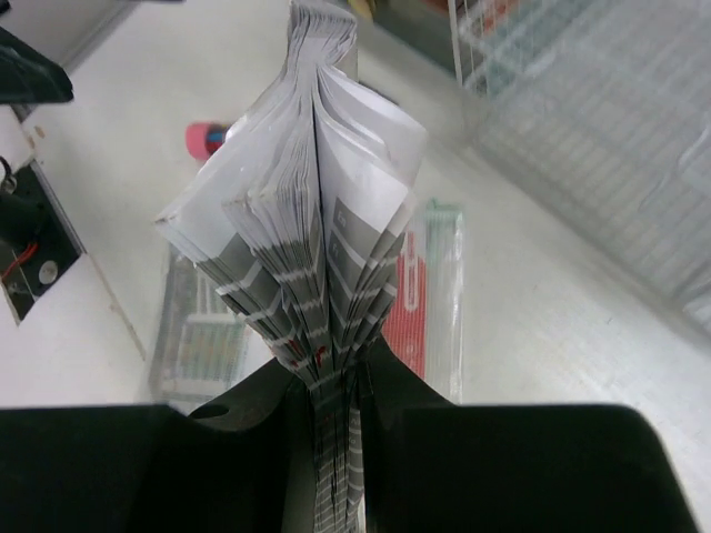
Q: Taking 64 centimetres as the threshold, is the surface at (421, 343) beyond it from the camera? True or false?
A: false
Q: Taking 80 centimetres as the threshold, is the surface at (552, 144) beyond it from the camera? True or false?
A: false
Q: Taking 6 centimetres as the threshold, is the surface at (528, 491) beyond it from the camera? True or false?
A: false
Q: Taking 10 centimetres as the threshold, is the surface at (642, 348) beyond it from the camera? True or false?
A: true
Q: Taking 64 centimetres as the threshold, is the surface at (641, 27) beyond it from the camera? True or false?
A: false
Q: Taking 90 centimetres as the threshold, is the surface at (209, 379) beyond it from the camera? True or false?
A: false
